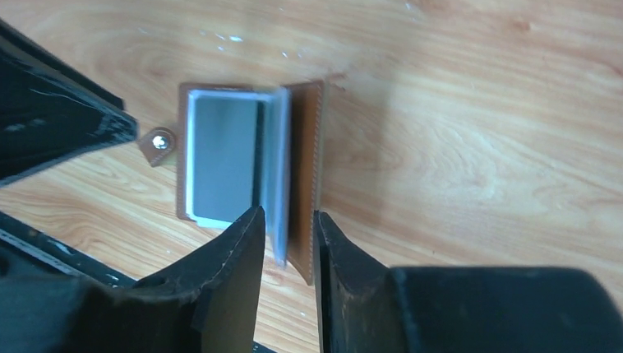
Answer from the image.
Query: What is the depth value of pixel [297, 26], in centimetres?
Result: 23.1 cm.
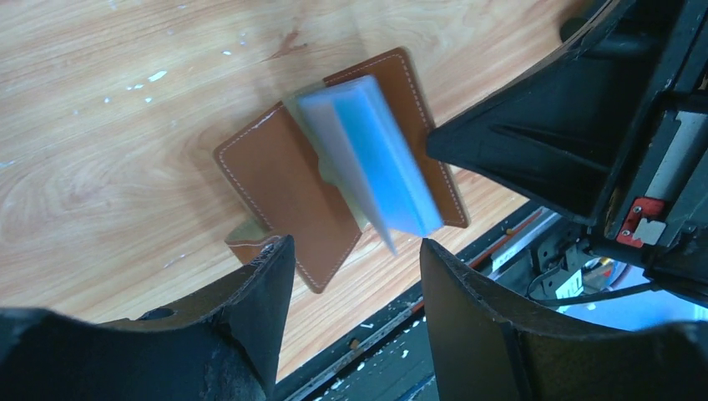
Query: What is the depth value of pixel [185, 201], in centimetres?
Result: 20.6 cm.
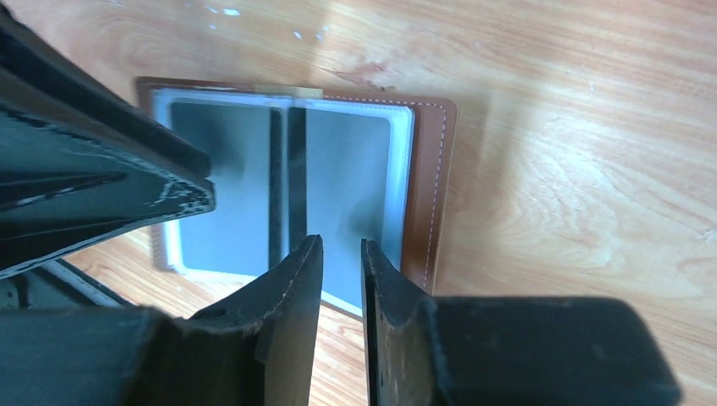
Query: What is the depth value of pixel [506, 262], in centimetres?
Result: 15.3 cm.
